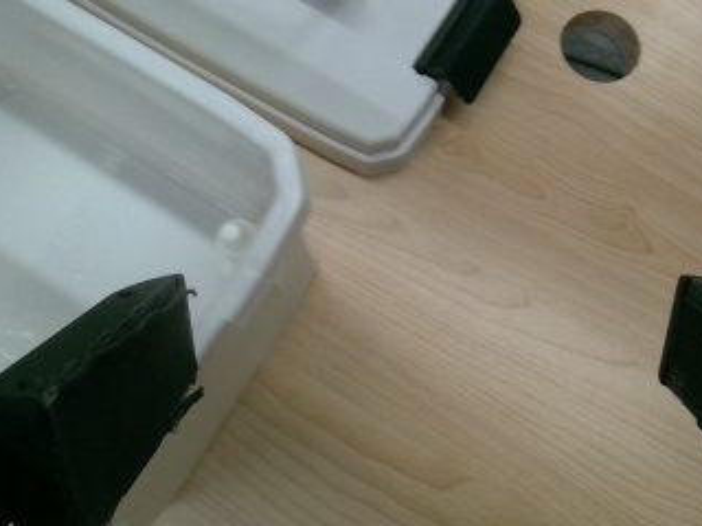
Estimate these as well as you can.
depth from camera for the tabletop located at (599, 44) 11.2 in
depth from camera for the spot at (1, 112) 11.3 in
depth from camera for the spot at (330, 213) 10.5 in
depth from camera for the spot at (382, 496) 9.3 in
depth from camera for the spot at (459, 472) 9.3 in
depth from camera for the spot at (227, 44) 10.2 in
